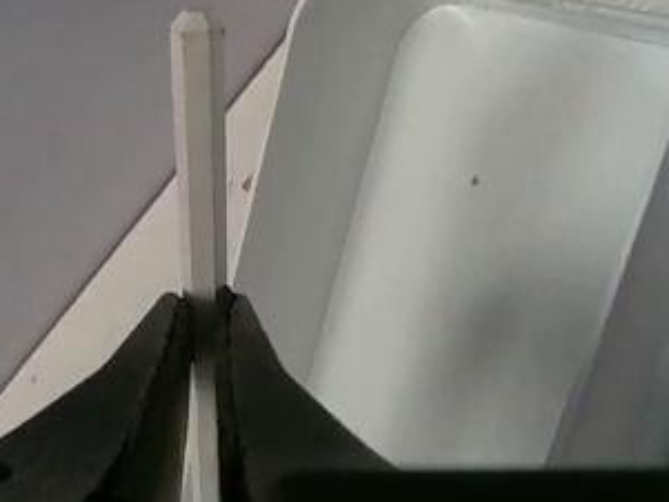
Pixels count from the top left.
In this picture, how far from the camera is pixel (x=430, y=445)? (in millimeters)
204 millimeters.

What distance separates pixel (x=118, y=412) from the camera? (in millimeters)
93 millimeters.

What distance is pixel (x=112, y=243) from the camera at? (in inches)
11.1 inches.

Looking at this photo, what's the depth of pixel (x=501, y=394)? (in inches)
7.5 inches.

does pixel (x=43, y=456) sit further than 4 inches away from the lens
No.

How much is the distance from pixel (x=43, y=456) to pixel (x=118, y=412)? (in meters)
0.014 meters.

